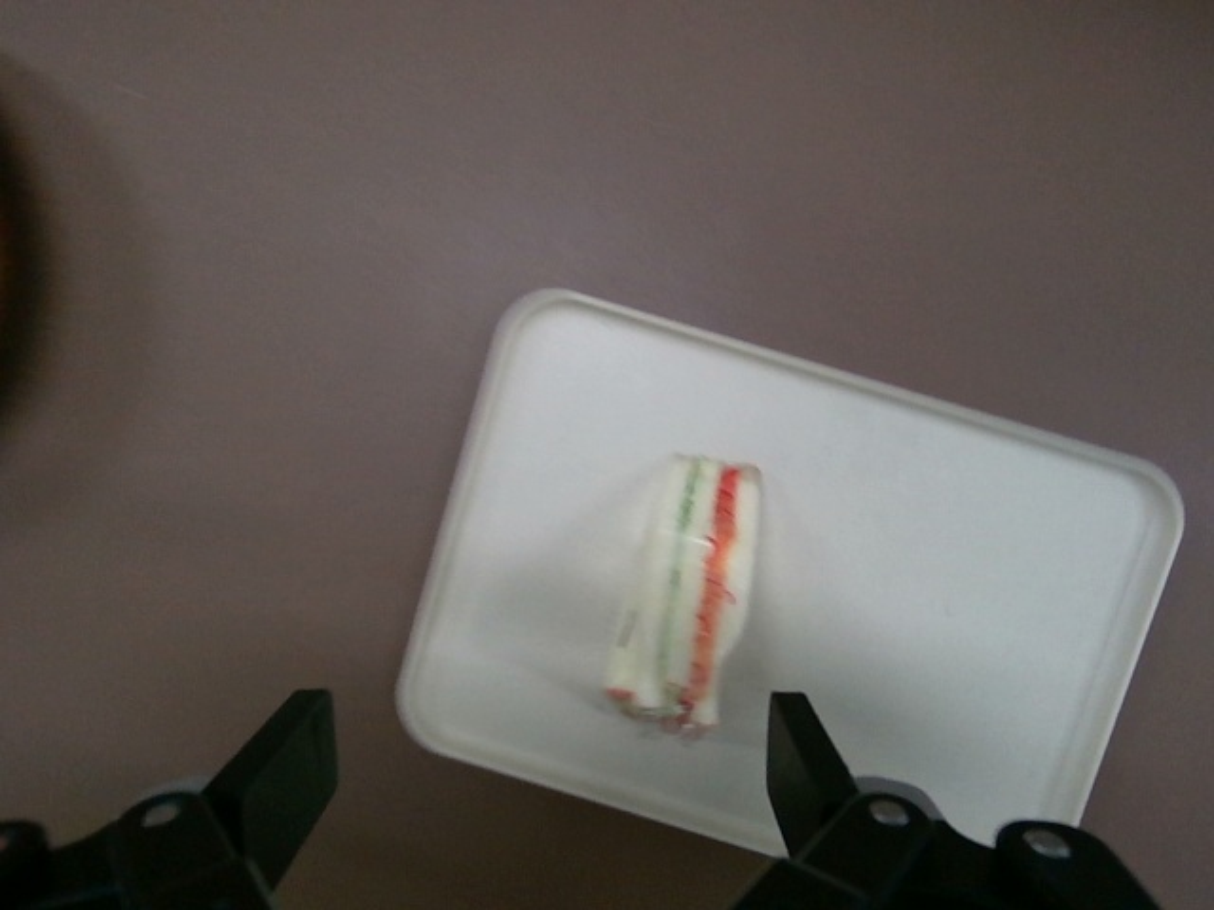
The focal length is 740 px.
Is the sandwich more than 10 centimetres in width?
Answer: no
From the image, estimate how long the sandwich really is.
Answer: around 13.8 centimetres
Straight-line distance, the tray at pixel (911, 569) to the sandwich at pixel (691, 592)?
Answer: around 13.0 centimetres
